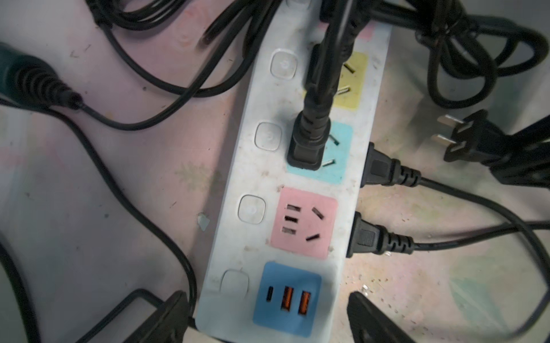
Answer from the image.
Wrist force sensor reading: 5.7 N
Question: the pink socket at 304,222, width
Roughly is fine.
Answer: I'd put it at 0.03 m.

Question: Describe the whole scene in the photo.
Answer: A white power strip with colourful socket panels lies on a pale, marked surface, with black cables and plugs around it. Some plugs rest loose or beside the strip, and one is upright over a socket panel. Two dark gripper fingertips show at the bottom edge.

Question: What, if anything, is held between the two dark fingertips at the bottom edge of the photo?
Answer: Nothing visible

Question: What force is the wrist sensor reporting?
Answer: 5.7 N

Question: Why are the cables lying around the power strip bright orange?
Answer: The cables aren't orange; they are black.

Question: The pink socket at 304,222 — depth? Roughly is fine.
Answer: Looks like 0.11 m.

